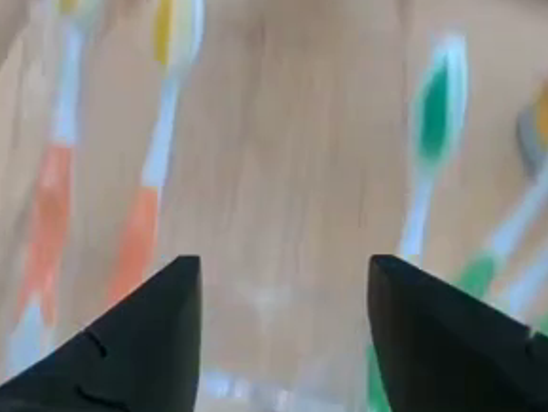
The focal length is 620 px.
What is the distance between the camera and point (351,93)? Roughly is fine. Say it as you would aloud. Thirty-seven centimetres.
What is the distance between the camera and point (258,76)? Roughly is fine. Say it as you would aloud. Thirty-six centimetres.
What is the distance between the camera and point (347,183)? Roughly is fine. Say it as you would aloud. Thirty-three centimetres.
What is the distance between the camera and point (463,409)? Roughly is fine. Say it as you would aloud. Eight centimetres.
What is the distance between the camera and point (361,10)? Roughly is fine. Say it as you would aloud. Forty-two centimetres.
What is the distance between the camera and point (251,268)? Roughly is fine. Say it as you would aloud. Twenty-nine centimetres.
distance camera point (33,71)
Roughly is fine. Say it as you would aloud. Thirty-two centimetres.
